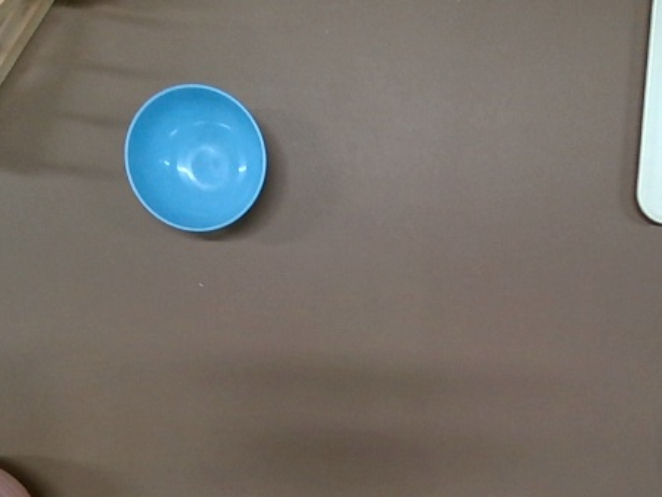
- Would shoving the blue bowl at (195, 146) leftward bring it closer to the middle of the picture?
- No
- If the hand sits mid-frame, which side of it, right or left, has more room to spare because of the blue bowl at (195, 146)?
- Right
